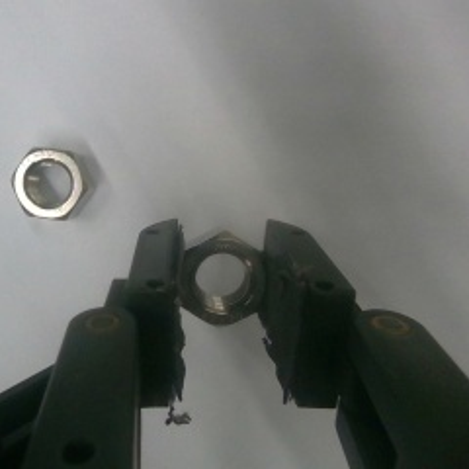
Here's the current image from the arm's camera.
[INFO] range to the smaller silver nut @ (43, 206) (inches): 5.2
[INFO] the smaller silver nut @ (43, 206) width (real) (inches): 0.9
